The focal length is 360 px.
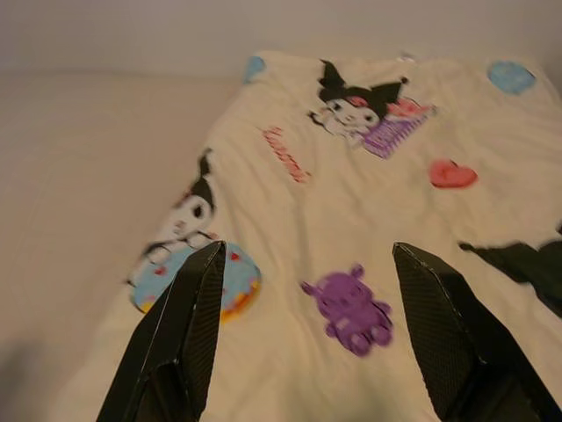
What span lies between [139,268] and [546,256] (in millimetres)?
509

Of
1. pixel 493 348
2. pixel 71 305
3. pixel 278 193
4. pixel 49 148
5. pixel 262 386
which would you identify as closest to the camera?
pixel 493 348

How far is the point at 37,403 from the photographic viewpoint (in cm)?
37.8

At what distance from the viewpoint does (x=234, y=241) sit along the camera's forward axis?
0.48 metres

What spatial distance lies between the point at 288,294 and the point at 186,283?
36.4 cm

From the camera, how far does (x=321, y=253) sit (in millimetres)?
485

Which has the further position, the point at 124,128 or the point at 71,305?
the point at 124,128

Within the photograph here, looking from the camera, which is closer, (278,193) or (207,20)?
(278,193)

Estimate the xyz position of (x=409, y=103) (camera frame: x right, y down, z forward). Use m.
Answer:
(0.252, -0.205, 0.717)

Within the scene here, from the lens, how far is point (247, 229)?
494 millimetres

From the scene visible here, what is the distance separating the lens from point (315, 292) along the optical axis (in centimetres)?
44.3

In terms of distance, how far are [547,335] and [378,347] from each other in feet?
0.60

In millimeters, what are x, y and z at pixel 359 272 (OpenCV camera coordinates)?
(99, 84, 464)

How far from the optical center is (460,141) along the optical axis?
2.058 feet

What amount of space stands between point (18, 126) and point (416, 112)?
33.86 inches

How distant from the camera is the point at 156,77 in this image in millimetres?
933

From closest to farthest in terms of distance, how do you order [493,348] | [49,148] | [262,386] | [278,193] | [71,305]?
[493,348], [262,386], [71,305], [278,193], [49,148]

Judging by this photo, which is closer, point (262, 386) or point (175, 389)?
point (175, 389)

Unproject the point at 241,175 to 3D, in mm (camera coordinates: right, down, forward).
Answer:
(-62, -48, 556)

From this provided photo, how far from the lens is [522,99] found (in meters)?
0.68

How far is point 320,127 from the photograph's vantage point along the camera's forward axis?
67.9cm

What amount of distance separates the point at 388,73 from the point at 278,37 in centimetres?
26.4

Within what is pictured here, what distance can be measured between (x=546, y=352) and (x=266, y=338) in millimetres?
294
